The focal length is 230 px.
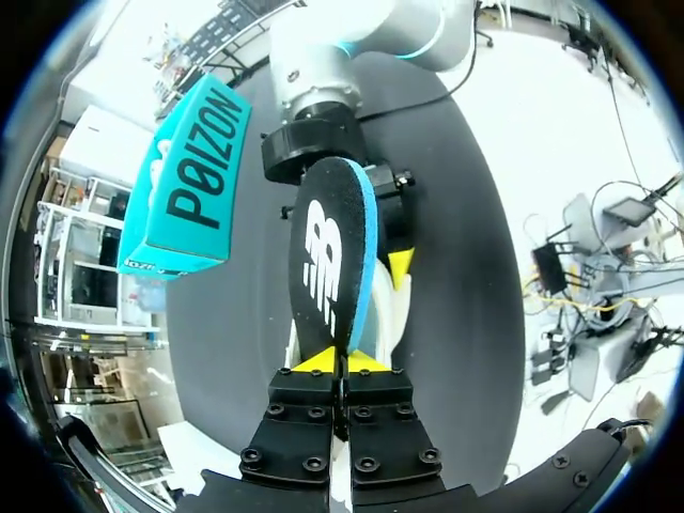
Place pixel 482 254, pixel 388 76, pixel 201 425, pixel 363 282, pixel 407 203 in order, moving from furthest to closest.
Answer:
pixel 201 425, pixel 388 76, pixel 407 203, pixel 482 254, pixel 363 282

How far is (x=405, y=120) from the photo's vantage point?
260 mm

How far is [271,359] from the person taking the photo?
0.933 feet

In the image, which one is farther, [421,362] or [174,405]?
[174,405]

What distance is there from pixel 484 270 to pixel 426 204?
9.6cm

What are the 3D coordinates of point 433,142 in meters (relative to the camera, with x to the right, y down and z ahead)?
(0.115, -0.151, 0.240)

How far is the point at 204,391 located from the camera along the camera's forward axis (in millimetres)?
346

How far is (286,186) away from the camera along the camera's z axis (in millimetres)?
322

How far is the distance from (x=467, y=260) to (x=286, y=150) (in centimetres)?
19.7

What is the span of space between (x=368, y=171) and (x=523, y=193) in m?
1.015

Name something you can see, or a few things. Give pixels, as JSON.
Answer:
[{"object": "insole", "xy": [329, 258]}]

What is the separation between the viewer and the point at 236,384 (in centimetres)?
30.8

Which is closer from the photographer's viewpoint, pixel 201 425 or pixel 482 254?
pixel 482 254

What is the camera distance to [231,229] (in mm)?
361

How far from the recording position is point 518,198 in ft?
2.491

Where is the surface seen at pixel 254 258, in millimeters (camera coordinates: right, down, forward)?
(-133, -6, 325)

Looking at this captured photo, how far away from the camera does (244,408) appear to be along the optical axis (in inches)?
11.64

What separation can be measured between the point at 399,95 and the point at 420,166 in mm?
144
